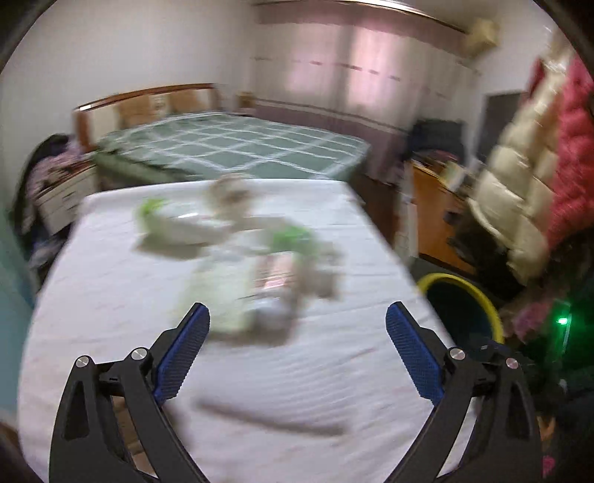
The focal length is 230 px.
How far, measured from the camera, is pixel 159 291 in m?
0.253

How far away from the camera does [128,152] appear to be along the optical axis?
1.247m

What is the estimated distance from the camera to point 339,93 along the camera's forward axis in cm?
251.8

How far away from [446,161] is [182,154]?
81.29 inches

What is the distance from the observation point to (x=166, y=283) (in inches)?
10.47

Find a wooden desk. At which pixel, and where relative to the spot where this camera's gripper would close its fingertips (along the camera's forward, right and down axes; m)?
(431, 219), offset (0.805, 0.643, -0.152)

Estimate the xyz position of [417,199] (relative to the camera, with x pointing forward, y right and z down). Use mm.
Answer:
(1107, 672, -246)

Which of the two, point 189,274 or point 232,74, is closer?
point 189,274

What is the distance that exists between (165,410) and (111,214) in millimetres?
394

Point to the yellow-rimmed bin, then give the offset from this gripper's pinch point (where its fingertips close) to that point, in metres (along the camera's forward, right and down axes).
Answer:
(479,297), offset (0.258, 0.426, 0.088)

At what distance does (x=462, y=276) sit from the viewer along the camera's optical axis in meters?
0.670

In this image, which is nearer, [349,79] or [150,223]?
[150,223]

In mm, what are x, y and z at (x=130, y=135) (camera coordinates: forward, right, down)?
(1413, -1416, -942)

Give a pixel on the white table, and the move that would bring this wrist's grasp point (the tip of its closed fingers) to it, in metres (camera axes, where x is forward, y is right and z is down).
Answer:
(111, 297), offset (0.095, -0.244, 0.036)

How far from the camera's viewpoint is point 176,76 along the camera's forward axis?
6.254 ft

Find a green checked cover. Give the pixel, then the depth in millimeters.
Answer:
(230, 149), 1344 millimeters

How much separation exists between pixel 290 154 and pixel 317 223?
1060mm

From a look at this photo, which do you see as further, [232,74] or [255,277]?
[232,74]

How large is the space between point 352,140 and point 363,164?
39.3cm

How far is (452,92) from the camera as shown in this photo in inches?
75.09

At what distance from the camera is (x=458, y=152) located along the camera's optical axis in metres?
1.769
